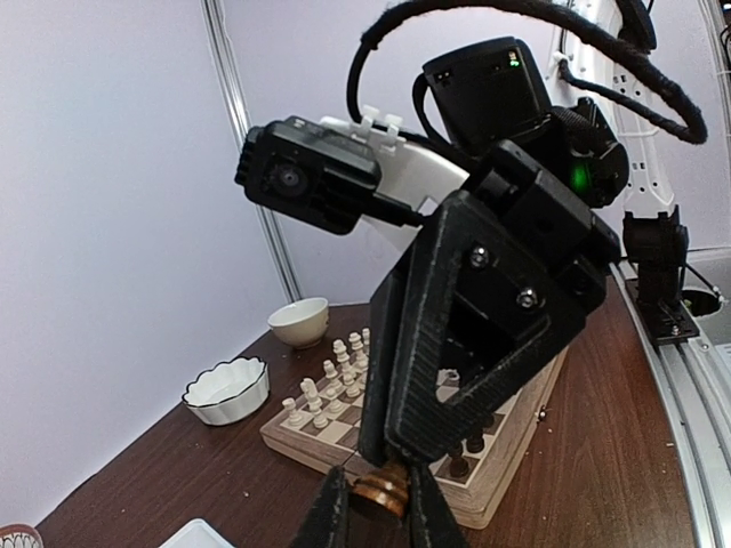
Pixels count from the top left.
Hey, how wide's the white bowl at pixel (298, 324)? (in millimetres)
roughly 99 millimetres

Which is more close to camera, the board at pixel (473, 496) or the white bowl at pixel (298, 324)?
the board

What's the length of the vector from the white tray at pixel (197, 528) to the white bowl at pixel (298, 324)? (in millimetres)
roughly 399 millimetres

